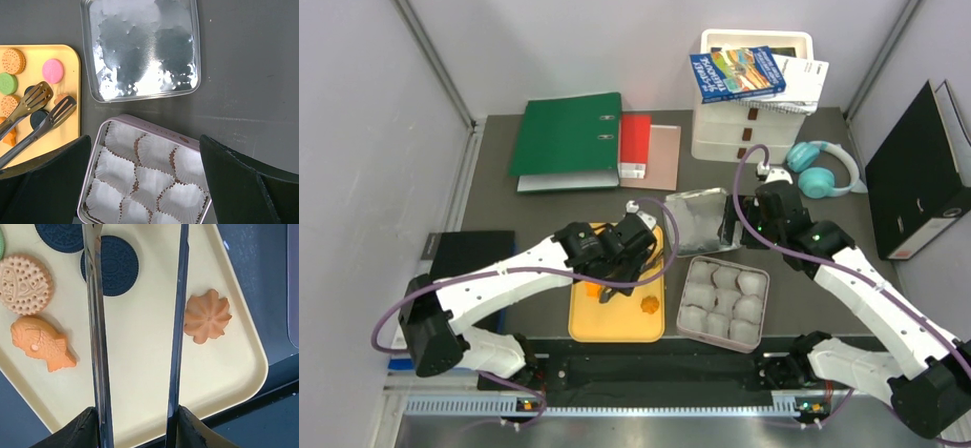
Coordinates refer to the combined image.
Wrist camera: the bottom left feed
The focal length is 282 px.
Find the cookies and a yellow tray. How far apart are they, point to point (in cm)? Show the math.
Cookies: at (21, 284), depth ≈ 22.8 cm
Yellow tray: at (217, 384), depth ≈ 27.4 cm
Offset across the image ≈ 19.2 cm
Depth offset = 27.4 − 22.8 = 4.6 cm
Total distance = √(offset across the image² + depth offset²) = √(19.2² + 4.6²) = 19.7 cm
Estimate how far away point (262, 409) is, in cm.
28.6
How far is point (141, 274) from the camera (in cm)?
23.2
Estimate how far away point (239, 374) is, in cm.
26.8
